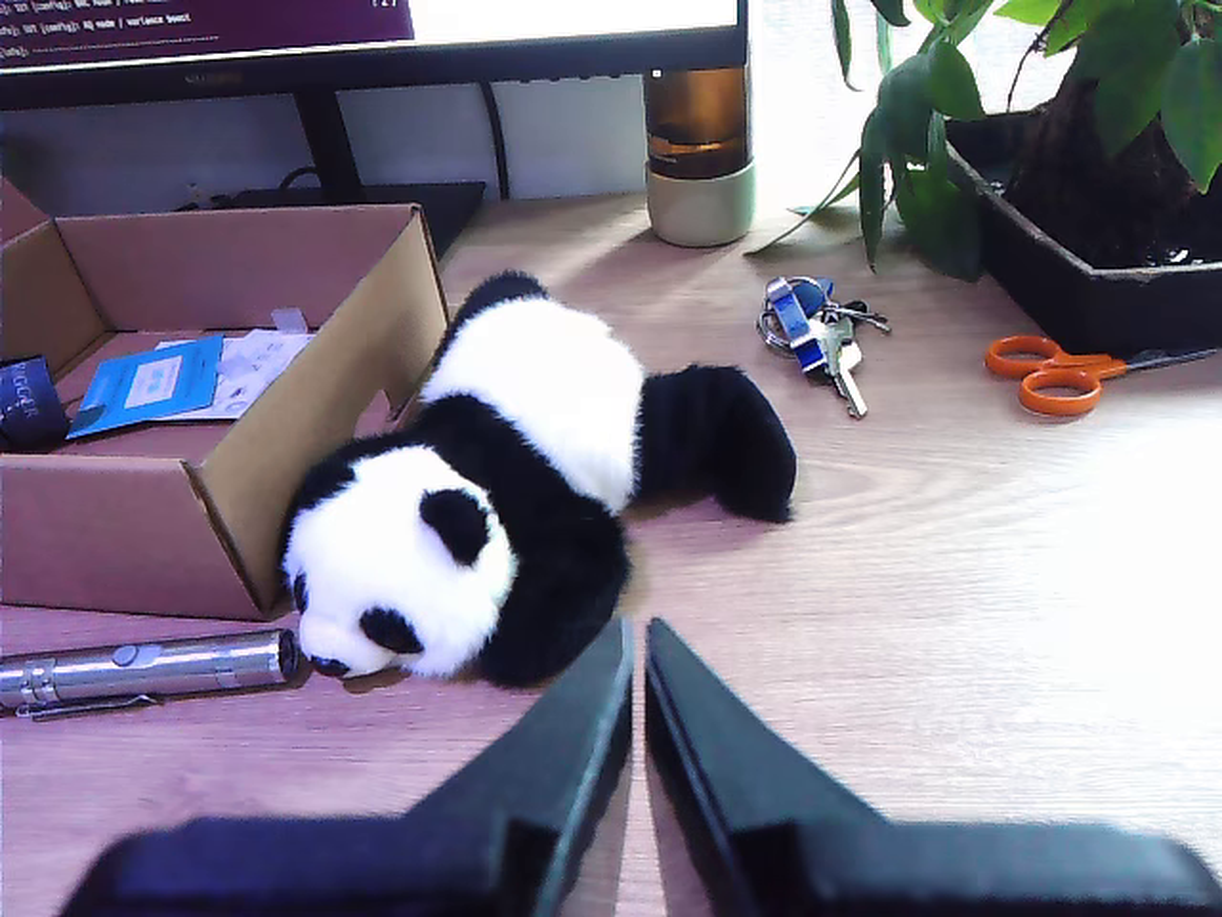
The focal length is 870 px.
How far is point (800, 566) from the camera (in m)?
0.298
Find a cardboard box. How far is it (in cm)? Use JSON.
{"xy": [155, 516], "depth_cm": 27.1}
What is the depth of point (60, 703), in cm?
27.2
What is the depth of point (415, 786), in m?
0.245
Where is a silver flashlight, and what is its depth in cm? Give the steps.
Location: (44, 686)
Opposite edges: (146, 642), (152, 701)
Apparent size = √((152 - 146)² + (701 - 642)²) = 59 px
True size ≈ 1.9 cm
Depth = focal length × true size / apparent size = 870 × 1.9 / 59 = 28.0 cm
